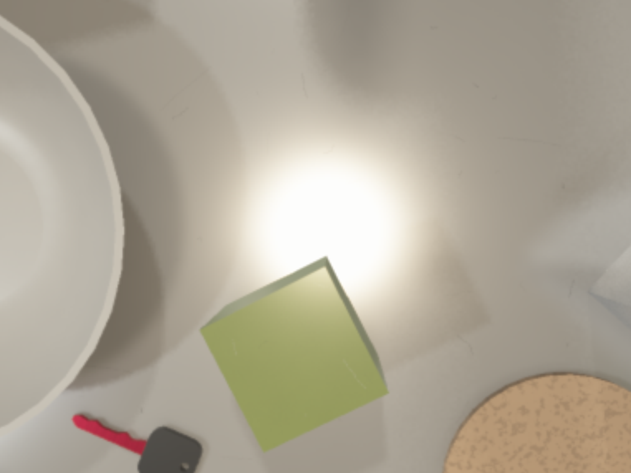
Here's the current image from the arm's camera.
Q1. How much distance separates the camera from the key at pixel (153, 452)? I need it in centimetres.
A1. 23.8 cm

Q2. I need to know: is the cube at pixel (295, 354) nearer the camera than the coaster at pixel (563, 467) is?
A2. yep

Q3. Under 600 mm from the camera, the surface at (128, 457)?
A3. yep

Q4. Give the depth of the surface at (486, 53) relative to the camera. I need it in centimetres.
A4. 22.8 cm

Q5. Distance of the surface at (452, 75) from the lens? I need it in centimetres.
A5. 22.8 cm

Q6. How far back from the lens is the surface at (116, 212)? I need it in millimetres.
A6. 195 mm

